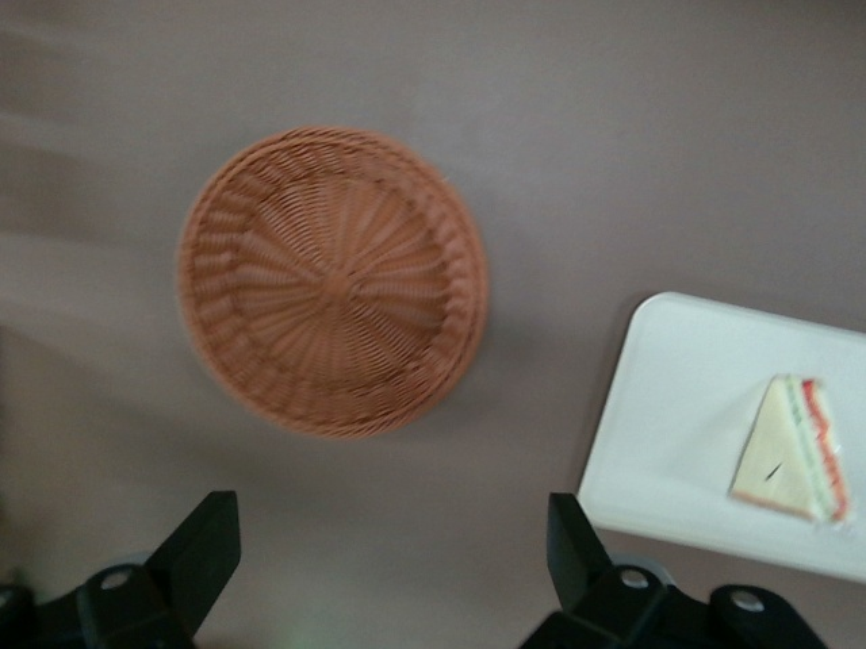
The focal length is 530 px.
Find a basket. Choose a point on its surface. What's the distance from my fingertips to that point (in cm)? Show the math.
Where the fingertips would meet: pixel (397, 499), depth ≈ 16.3 cm
Basket: pixel (332, 269), depth ≈ 52.4 cm
Forward = object depth - fingertip depth = 52.4 - 16.3 = 36.1 cm
Right of the fingertips ≈ -9.2 cm
Down from the fingertips ≈ -11.4 cm
Distance = √(forward² + right² + down²) = √(36.1² + (-9.2)² + (-11.4)²) = 39.0 cm
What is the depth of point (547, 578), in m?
0.610
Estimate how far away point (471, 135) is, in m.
0.504
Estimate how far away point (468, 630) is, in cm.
63.1
